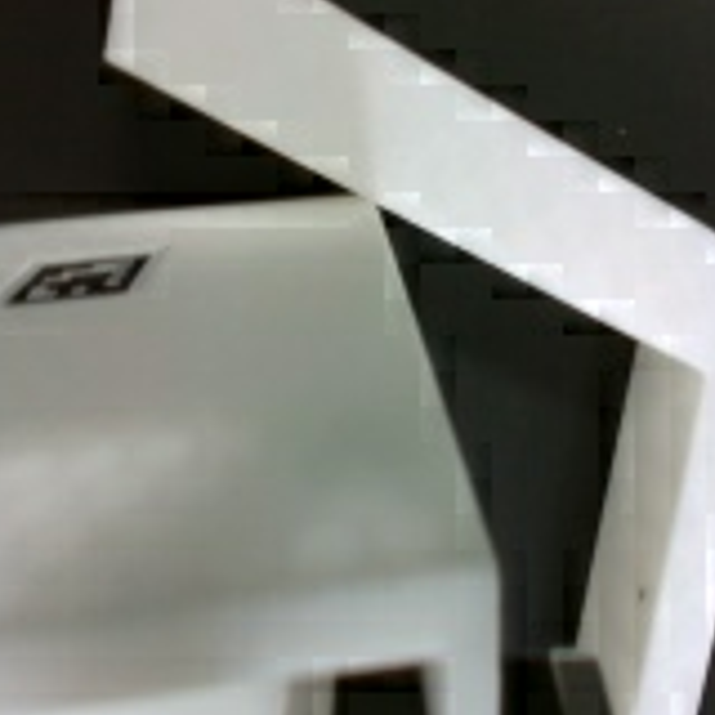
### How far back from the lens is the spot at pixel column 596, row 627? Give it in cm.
21.3 centimeters

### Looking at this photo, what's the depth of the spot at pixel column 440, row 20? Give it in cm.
18.6 centimeters

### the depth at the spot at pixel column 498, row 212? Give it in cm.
16.4 centimeters

